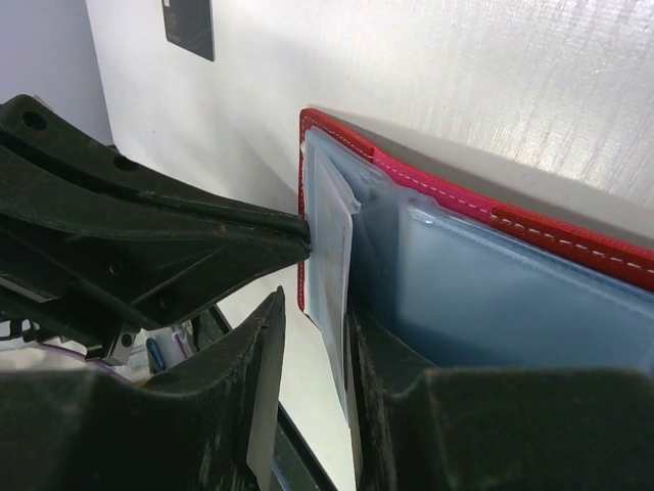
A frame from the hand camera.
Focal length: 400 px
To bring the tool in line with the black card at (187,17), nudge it left.
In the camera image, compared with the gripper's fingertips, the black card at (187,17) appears higher.
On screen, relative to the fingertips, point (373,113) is higher.
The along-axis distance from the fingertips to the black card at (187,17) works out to 18.0 cm.
